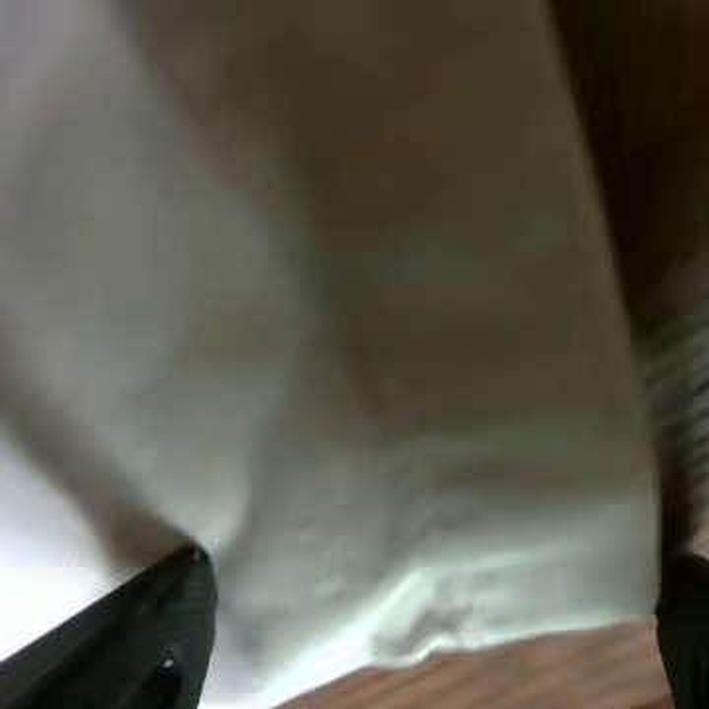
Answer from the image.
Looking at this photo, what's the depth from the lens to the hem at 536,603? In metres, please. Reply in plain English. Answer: The hem at 536,603 has a depth from the camera of 0.101m.
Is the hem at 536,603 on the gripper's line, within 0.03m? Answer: yes
